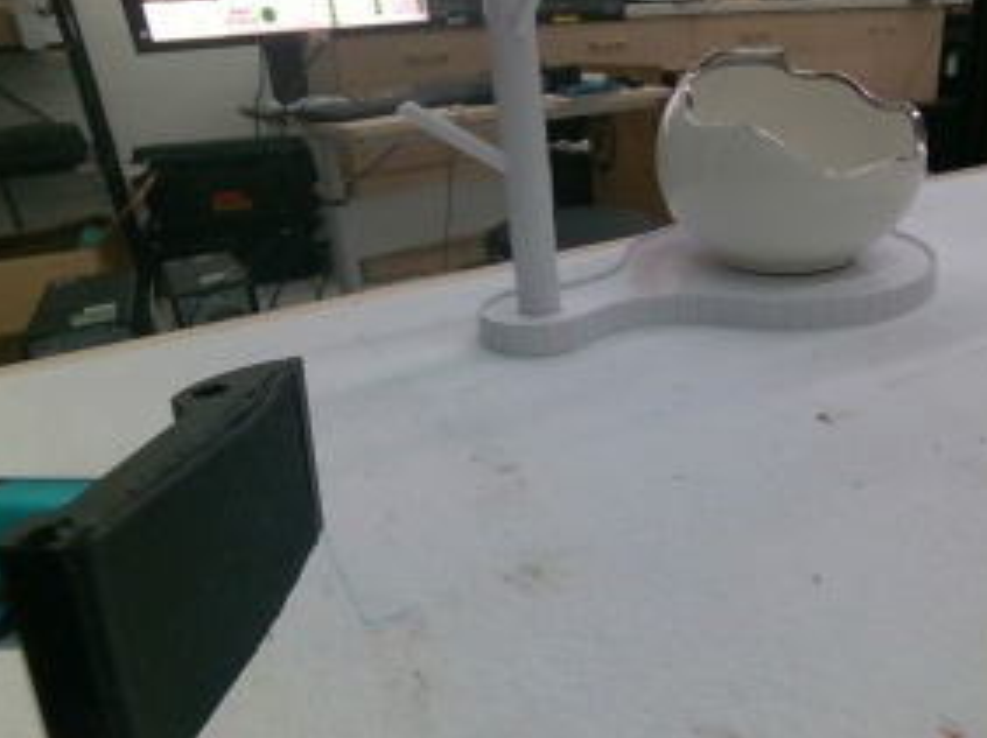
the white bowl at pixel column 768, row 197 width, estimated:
4.9 inches
